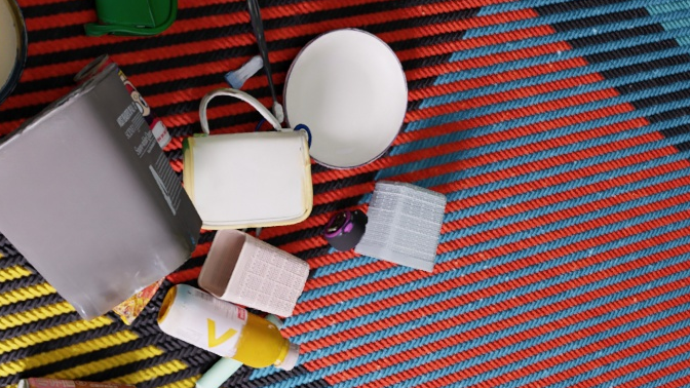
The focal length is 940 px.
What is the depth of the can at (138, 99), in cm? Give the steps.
Opposite edges: (80, 69), (171, 139)
Actual size ≈ 14.1 cm
Apparent size = √((171 - 80)² + (139 - 69)²) = 115 px
Depth = focal length · actual size / apparent size = 940 · 14.1 / 115 = 115.3 cm
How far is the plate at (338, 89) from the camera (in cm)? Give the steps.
Opposite edges: (345, 28), (345, 169)
Actual size ≈ 19.4 cm
Apparent size = 169 - 28 = 141 px
Depth = focal length · actual size / apparent size = 940 · 19.4 / 141 = 129.3 cm
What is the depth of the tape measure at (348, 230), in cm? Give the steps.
Opposite edges: (323, 229), (365, 229)
Actual size ≈ 5.8 cm
Apparent size = 365 - 323 = 42 px
Depth = focal length · actual size / apparent size = 940 · 5.8 / 42 = 129.8 cm
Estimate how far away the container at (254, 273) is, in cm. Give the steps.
Opposite edges: (206, 255), (301, 293)
Actual size ≈ 13.5 cm
Apparent size = √((301 - 206)² + (293 - 255)²) = 102 px
Depth = focal length · actual size / apparent size = 940 · 13.5 / 102 = 124.4 cm
